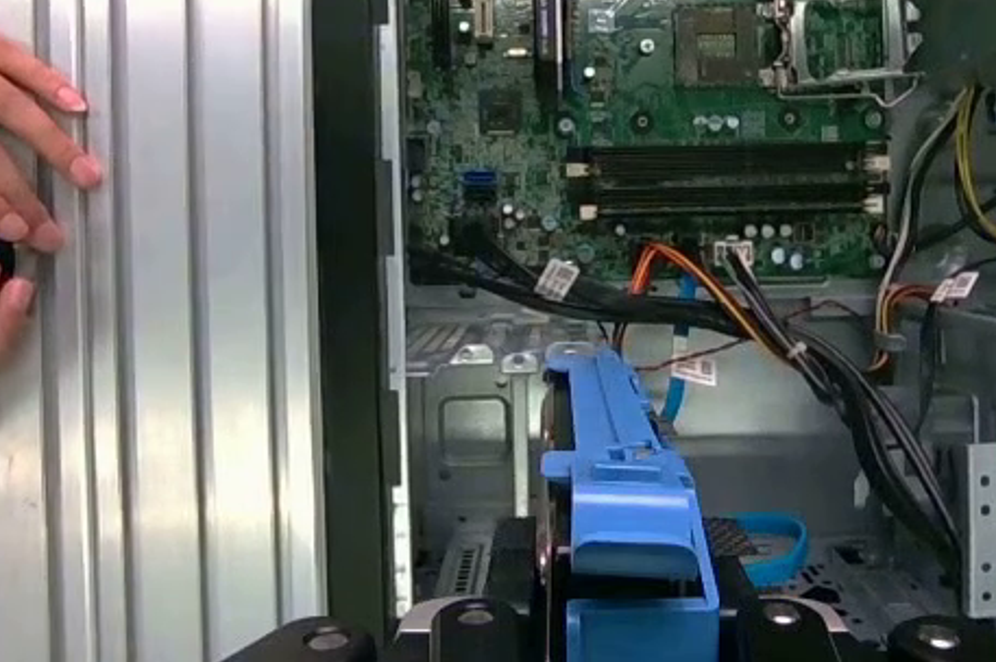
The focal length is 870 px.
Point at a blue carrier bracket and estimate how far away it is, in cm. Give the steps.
Pixel: (641, 645)
Edges: (572, 552), (705, 540)
Size in pixels = sqrt((705 - 572)^2 + (552 - 540)^2) = 134 px
Physical size: about 1.9 cm
Depth = focal length * physical size / size in pixels = 870 * 1.9 / 134 = 12.3 cm
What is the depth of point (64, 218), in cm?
45.1
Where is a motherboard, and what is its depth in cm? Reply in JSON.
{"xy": [657, 35], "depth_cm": 43.9}
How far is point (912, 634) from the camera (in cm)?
10.9
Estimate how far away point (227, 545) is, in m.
0.454
